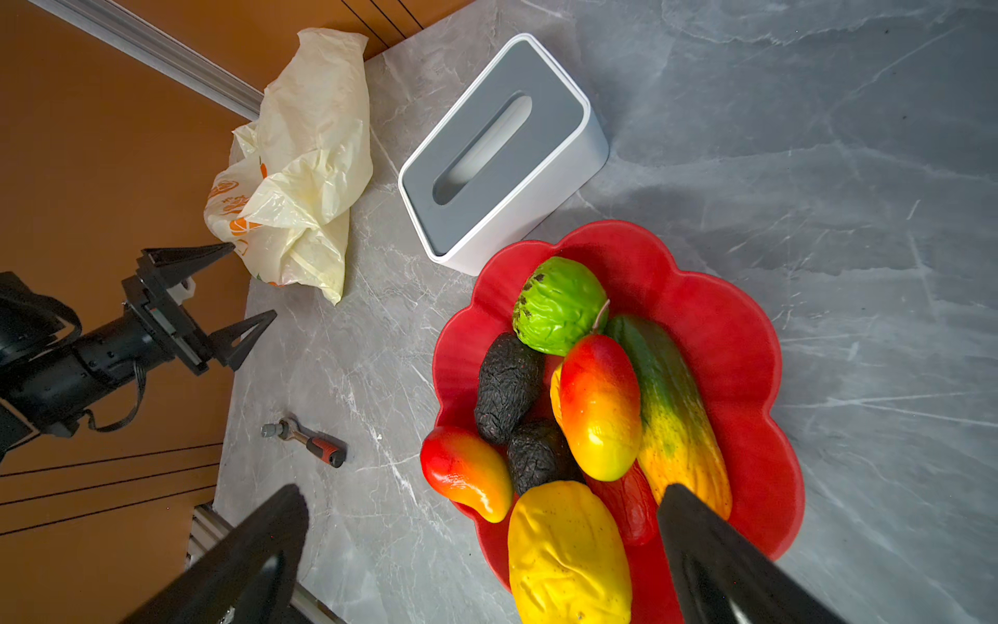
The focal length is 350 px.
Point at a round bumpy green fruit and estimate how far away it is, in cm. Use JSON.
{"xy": [559, 310], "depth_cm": 23.2}
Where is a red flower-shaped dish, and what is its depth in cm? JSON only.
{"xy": [719, 326], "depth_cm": 22.0}
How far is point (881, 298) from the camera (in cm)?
20.6
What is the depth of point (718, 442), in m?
0.221
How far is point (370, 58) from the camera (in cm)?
57.3
